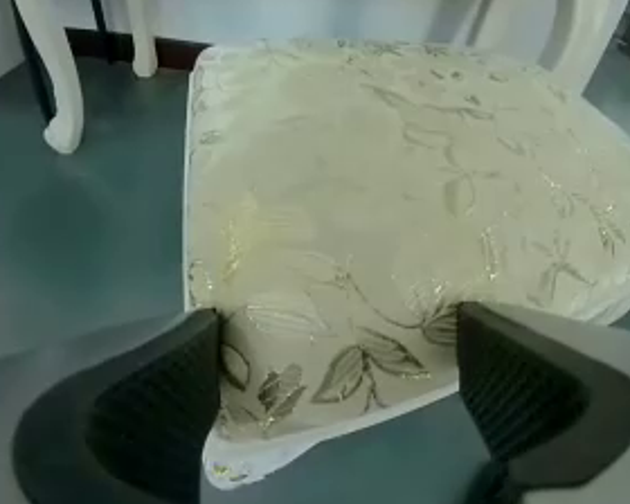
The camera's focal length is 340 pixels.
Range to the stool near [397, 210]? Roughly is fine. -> 0.11 m
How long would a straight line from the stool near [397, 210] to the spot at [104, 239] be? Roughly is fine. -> 0.71 m
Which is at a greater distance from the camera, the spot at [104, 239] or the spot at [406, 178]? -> the spot at [104, 239]
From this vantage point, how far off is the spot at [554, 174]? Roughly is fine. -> 0.12 m
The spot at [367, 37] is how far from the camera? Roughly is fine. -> 0.78 m
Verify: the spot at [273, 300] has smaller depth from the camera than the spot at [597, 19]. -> yes
